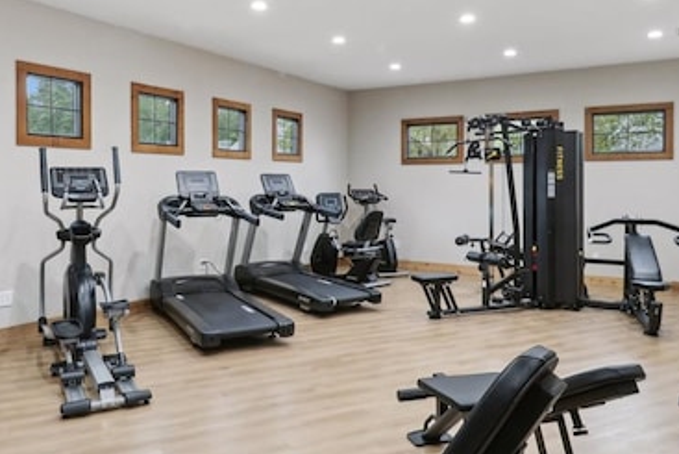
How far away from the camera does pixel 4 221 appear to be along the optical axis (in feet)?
15.6

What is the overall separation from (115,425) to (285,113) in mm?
5859

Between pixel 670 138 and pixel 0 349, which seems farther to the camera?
pixel 670 138

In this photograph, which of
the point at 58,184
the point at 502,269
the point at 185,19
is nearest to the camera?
the point at 58,184

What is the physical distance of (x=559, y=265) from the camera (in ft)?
21.6

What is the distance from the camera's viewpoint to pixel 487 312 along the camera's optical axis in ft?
21.2

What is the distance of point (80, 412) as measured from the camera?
332cm

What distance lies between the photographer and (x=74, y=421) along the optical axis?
327 centimetres

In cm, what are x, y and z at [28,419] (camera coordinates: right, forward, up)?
(-181, 327, -111)

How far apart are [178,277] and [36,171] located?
73.3 inches

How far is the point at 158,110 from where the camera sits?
6.29 meters

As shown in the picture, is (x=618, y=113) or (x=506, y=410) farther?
(x=618, y=113)

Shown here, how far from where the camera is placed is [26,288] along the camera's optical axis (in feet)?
16.2

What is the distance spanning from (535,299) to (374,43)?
136 inches

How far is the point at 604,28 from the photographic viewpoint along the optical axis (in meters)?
6.18

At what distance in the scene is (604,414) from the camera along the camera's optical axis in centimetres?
361

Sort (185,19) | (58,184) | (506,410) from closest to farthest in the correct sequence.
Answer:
(506,410) → (58,184) → (185,19)

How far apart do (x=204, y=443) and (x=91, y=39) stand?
4.20 meters

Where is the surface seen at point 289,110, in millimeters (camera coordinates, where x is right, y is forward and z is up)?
(-764, 8433, 1755)

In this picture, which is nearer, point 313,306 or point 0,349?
point 0,349

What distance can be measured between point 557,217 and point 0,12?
592cm

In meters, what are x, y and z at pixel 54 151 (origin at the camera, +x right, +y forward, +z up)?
(-2.69, 5.15, 0.71)

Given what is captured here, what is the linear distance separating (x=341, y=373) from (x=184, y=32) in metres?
3.98
